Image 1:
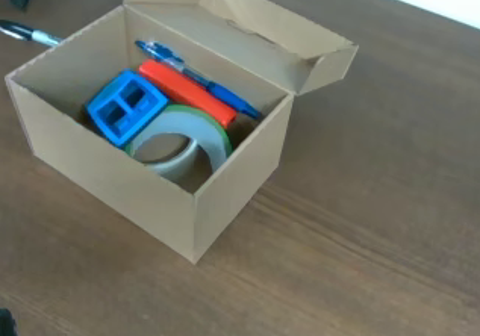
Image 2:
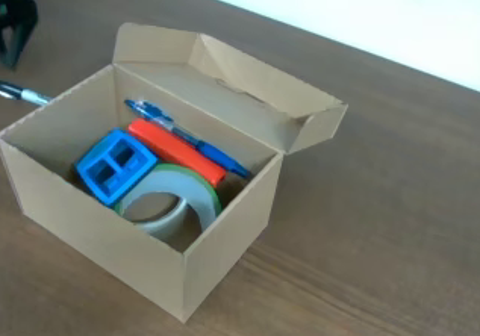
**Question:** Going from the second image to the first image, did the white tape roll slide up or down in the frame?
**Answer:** Up.

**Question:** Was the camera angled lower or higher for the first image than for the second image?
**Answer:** Lower.

